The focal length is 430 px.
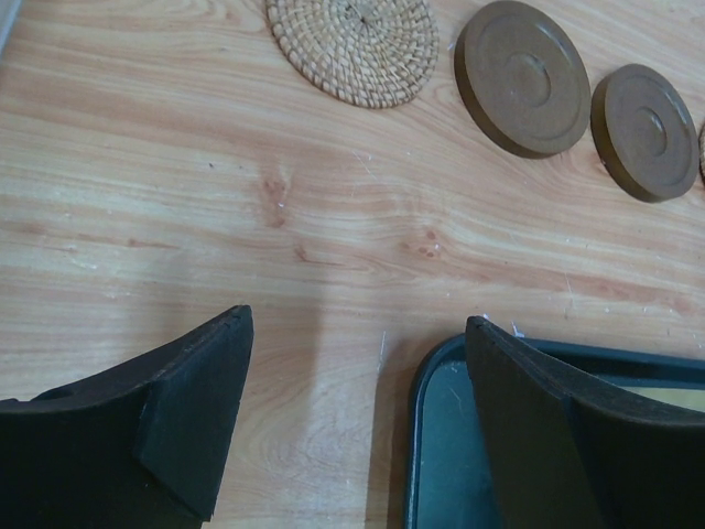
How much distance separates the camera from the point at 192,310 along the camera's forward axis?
7.64 inches

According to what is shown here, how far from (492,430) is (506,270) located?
16.5 cm

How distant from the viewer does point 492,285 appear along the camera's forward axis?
26.1cm

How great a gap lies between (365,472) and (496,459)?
0.384 ft

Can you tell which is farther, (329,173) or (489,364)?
(329,173)

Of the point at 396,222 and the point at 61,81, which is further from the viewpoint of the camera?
the point at 396,222

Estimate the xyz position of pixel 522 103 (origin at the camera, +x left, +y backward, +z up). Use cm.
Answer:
(-10.8, -28.2, 10.9)

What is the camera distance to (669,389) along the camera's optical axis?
30.4 cm

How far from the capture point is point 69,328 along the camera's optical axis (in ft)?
0.574

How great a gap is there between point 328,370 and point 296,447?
0.039 meters

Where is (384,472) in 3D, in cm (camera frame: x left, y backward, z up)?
(-1.3, -21.7, -10.3)

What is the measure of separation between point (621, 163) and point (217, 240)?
0.282 m

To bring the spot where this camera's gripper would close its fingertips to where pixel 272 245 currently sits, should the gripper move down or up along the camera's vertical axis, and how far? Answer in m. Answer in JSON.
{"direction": "up", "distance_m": 0.030}

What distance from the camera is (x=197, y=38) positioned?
21.4 cm

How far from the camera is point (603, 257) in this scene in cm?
30.1

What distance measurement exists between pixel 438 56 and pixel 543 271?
0.503 ft

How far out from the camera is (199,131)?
207 mm

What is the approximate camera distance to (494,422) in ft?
0.378

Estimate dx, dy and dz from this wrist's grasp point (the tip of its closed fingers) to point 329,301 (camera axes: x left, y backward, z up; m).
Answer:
(0.014, -0.070, 0.002)

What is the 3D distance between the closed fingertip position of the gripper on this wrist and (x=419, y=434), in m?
0.086

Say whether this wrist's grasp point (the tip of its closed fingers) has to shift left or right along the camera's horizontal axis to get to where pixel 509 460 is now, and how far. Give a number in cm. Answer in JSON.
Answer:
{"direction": "right", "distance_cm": 3.7}

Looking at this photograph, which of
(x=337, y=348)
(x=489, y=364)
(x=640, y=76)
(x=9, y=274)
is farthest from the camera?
(x=640, y=76)

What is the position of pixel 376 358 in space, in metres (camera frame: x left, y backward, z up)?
(-0.009, -0.224, -0.047)

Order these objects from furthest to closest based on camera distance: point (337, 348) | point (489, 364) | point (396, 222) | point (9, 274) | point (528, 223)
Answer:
point (528, 223) > point (396, 222) > point (337, 348) > point (9, 274) > point (489, 364)

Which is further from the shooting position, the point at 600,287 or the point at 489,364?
the point at 600,287

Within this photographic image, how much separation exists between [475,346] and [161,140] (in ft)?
0.549

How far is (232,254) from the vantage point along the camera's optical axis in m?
0.205
